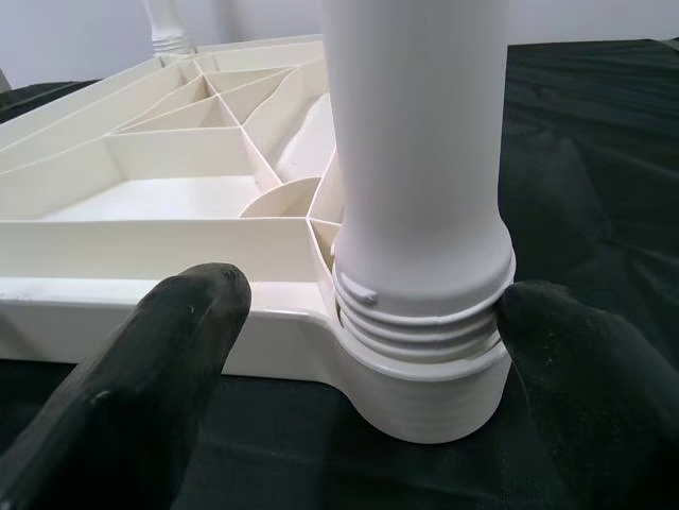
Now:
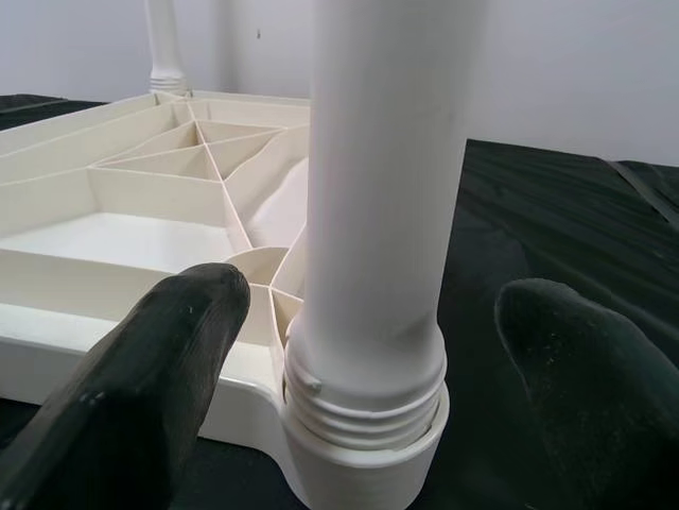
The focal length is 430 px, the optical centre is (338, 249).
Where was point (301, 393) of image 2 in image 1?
[358, 310]
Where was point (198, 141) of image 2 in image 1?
[210, 93]
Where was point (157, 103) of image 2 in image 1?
[163, 65]
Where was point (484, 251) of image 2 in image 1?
[531, 155]
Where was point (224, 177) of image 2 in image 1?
[242, 122]
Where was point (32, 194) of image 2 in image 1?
[57, 171]
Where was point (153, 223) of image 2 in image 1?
[179, 182]
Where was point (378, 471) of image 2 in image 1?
[454, 382]
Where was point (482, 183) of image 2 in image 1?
[517, 88]
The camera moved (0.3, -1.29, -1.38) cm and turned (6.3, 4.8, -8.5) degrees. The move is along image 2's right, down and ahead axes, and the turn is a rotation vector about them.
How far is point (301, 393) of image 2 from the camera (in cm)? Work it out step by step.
In image 1: (358, 310)
Lens distortion: small
Without the rotation = (358, 310) rotated by (-6.3, -4.8, 8.5) degrees = (309, 359)
Parallax in y = 359 − 393 = -34 px
Pixels from centre = 359 − 249 = 110 px
Depth = (focal length × move down − pixels from centre × move ahead) / parallax = (430 × (-1.29) − 110 × (-1.38)) / (-34) = (-554.7 − (-151.8)) / (-34) = -402.9 / (-34) = 11.8 cm
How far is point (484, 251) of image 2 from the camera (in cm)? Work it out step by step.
In image 1: (531, 155)
Lens distortion: small
Without the rotation = (531, 155) rotated by (-6.3, -4.8, 8.5) degrees = (495, 231)
Parallax in y = 231 − 251 = -20 px
Pixels from centre = 231 − 249 = -18 px
Depth = (focal length × move down − pixels from centre × move ahead) / parallax = (430 × (-1.29) − (-18) × (-1.38)) / (-20) = (-554.7 − 24.84) / (-20) = -579.54 / (-20) = 29.0 cm
